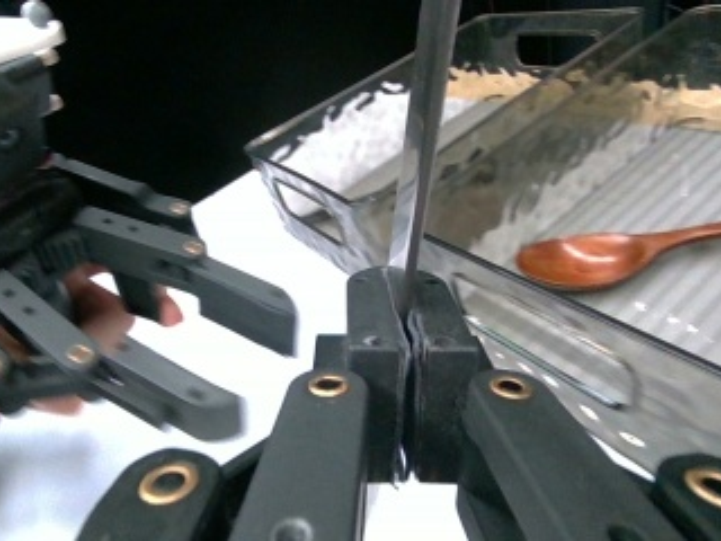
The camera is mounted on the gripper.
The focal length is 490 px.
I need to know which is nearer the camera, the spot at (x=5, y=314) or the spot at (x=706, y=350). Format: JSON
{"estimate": "spot at (x=5, y=314)"}
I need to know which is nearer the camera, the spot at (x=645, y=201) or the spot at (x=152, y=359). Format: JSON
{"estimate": "spot at (x=152, y=359)"}
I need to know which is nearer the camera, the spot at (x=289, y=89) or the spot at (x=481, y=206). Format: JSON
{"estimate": "spot at (x=481, y=206)"}
